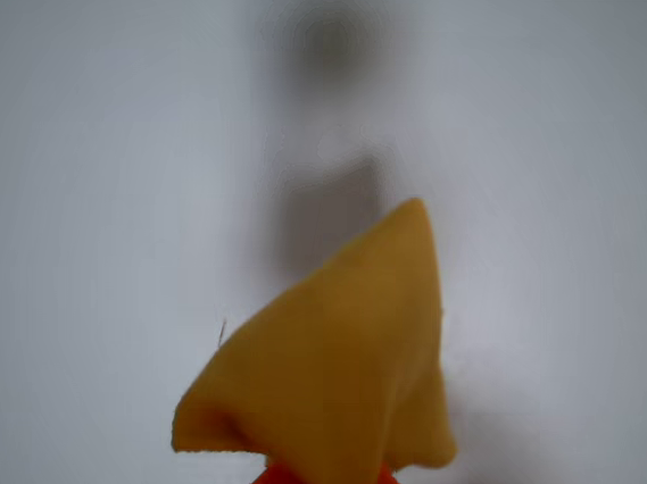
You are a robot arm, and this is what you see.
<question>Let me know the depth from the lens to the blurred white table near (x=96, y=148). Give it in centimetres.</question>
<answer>20</answer>
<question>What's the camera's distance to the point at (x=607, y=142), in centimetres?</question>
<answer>18</answer>
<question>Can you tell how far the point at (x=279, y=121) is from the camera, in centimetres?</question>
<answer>19</answer>
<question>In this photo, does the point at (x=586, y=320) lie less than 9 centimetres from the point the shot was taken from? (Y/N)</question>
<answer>N</answer>
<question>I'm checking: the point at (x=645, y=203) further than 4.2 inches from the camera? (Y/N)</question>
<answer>Y</answer>
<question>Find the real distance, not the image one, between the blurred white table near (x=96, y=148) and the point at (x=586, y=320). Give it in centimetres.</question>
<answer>25</answer>
